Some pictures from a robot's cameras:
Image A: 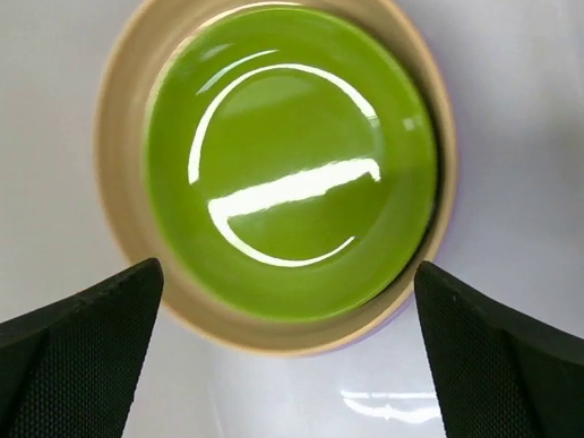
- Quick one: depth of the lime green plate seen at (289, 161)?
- Roughly 21.9 centimeters from the viewpoint.
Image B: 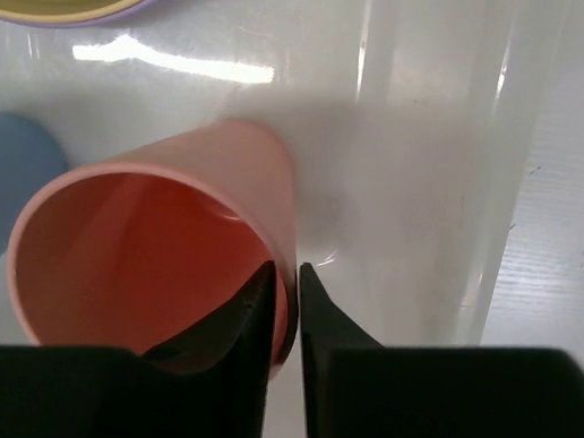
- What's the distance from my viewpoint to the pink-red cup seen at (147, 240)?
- It's roughly 19.7 centimeters from the lens.
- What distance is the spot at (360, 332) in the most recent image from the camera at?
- About 8.9 centimeters from the camera.
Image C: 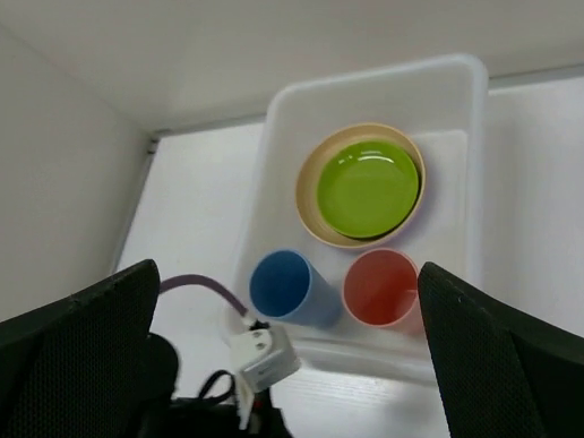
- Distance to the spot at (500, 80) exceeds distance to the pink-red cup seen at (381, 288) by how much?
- I'd say 14.3 centimeters.
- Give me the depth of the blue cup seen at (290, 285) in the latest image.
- Depth: 58.1 centimeters.
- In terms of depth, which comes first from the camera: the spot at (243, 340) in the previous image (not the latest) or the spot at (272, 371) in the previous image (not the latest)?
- Going with the spot at (243, 340) in the previous image (not the latest).
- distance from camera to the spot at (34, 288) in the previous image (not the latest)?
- Estimated at 13.6 centimeters.
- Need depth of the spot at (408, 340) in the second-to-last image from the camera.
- About 28.5 centimeters.
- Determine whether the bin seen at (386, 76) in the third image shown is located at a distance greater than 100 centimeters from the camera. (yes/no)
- No.
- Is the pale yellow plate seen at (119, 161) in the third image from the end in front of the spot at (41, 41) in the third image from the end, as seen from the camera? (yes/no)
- Yes.
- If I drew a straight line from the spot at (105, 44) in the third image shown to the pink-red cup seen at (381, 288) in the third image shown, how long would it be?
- Straight line: 62.5 centimeters.
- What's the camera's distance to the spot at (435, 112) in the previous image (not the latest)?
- I'd estimate 22.8 centimeters.
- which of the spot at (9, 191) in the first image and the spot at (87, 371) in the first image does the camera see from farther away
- The spot at (9, 191) in the first image is farther.
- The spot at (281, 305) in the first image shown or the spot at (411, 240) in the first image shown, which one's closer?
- The spot at (411, 240) in the first image shown, I think.
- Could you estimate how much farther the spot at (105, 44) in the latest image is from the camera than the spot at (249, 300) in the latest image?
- Around 18.4 centimeters deeper.
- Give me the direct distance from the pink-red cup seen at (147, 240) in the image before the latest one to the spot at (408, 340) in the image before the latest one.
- approx 17.8 centimeters
